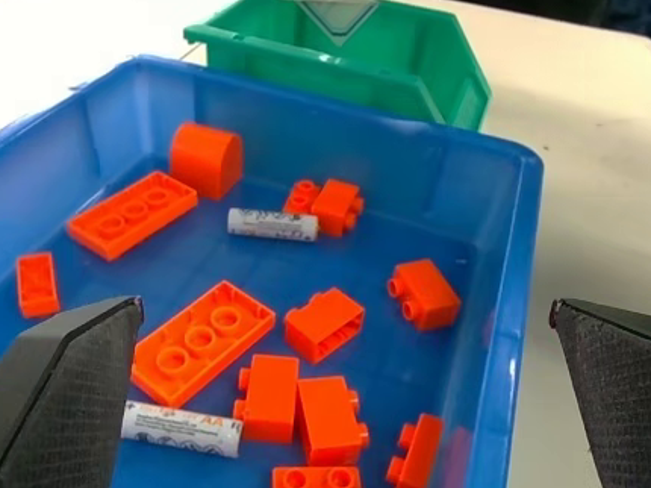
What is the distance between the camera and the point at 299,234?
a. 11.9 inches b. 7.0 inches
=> a.
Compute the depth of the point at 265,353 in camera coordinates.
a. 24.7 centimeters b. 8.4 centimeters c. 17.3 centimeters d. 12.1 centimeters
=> a.
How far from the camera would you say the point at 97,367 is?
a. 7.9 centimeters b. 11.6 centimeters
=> a.
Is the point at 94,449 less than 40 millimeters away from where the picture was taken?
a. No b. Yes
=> a.
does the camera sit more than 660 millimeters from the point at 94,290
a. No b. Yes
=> a.
